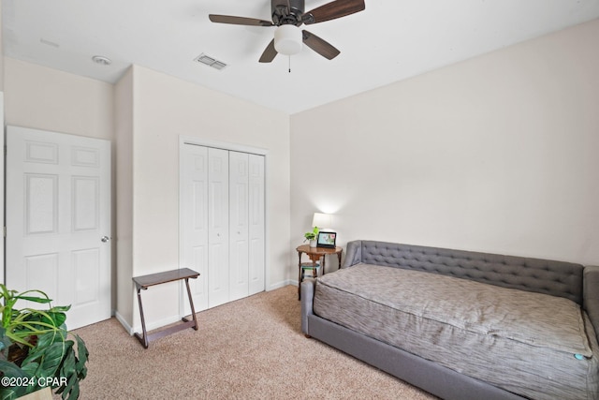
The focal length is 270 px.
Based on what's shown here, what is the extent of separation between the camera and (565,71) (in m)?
2.26

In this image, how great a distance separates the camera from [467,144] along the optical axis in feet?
8.92

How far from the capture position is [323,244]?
3.66 meters

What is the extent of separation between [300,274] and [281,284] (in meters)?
0.76

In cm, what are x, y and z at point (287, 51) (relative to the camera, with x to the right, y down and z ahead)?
(-8, -106, 192)

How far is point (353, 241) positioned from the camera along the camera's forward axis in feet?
11.5

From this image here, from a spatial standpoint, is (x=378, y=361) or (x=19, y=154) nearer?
(x=378, y=361)

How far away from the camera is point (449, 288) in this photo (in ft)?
7.81

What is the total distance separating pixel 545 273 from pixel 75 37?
4429 mm

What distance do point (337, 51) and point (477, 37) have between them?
1.29 metres

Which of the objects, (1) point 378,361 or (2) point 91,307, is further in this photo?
(2) point 91,307

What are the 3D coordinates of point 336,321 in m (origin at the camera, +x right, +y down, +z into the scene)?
(0.33, 1.10, 2.43)

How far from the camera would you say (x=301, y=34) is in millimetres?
1864

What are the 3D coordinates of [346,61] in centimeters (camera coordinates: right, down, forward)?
(47, -139, 270)

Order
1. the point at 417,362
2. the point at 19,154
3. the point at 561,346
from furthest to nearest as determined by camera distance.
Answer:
the point at 19,154 → the point at 417,362 → the point at 561,346

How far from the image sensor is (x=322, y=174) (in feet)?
12.9

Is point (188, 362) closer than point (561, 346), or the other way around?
point (561, 346)

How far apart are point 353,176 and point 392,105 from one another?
98 cm

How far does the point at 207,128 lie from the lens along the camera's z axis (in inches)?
130

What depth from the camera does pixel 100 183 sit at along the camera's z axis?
117 inches

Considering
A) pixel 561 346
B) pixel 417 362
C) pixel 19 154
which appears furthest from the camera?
pixel 19 154

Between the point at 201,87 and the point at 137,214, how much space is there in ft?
5.43

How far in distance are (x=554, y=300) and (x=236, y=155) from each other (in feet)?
11.5
